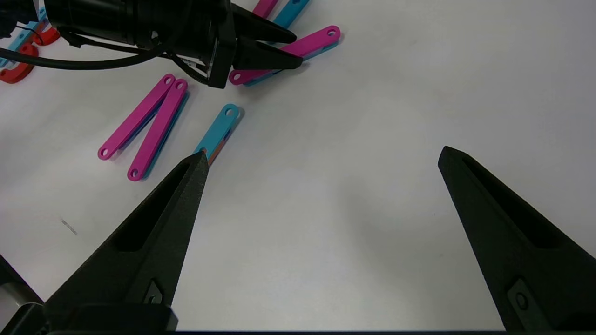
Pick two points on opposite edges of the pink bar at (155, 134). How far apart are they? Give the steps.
True size ≈ 12.9 cm
Endpoints: (132, 180), (183, 80)
Size in the image = √((183 − 132)² + (180 − 80)²) = 112 px
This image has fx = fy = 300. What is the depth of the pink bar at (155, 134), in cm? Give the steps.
Distance from the camera = focal length × true size ÷ size in the image = 300 × 12.9 ÷ 112 = 34.6 cm
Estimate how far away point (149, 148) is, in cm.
33.5
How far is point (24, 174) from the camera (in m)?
0.39
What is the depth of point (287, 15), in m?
0.35
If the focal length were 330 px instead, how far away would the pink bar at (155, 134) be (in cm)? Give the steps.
Distance from the camera = focal length × true size ÷ size in the image = 330 × 12.9 ÷ 112 = 38.0 cm
